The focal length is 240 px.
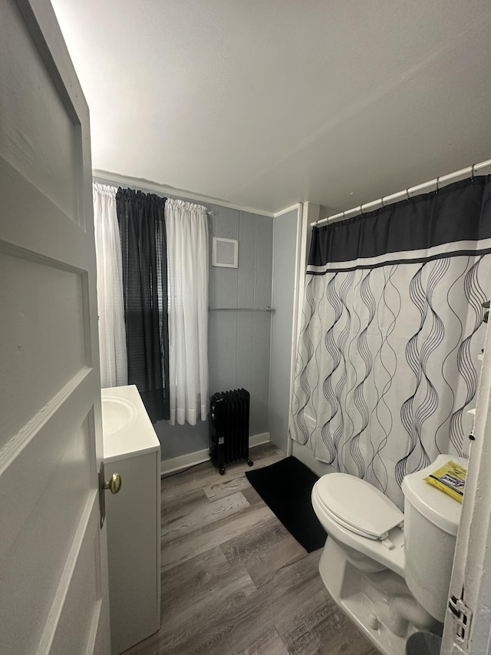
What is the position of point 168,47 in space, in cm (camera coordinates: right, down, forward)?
(-25, -89, 77)

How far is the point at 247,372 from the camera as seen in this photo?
2.25m

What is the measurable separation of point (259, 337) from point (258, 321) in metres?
0.15

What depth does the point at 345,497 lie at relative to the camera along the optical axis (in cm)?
121

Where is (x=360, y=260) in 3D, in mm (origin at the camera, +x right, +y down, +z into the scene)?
(750, -433, 1578)

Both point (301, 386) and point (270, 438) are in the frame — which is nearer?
point (301, 386)

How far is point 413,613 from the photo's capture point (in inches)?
37.7

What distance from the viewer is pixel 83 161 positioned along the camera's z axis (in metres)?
0.56

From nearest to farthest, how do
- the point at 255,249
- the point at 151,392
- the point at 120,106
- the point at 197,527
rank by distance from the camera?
the point at 120,106 → the point at 197,527 → the point at 151,392 → the point at 255,249

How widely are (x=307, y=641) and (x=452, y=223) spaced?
6.42 ft

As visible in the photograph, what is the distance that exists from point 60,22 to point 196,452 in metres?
2.39

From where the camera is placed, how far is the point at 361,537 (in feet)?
3.40

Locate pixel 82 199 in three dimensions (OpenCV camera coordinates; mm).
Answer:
(-379, -298, 564)

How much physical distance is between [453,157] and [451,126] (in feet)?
0.95

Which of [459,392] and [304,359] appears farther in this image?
[304,359]

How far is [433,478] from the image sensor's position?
85 cm

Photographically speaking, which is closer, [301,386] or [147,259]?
[147,259]

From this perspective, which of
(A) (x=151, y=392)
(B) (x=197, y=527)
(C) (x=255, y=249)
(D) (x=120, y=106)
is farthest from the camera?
(C) (x=255, y=249)

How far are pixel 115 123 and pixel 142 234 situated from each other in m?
0.62

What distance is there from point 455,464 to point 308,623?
960 millimetres

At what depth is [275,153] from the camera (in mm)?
1291

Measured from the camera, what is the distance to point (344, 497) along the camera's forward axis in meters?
1.21

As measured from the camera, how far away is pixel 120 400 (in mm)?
1351
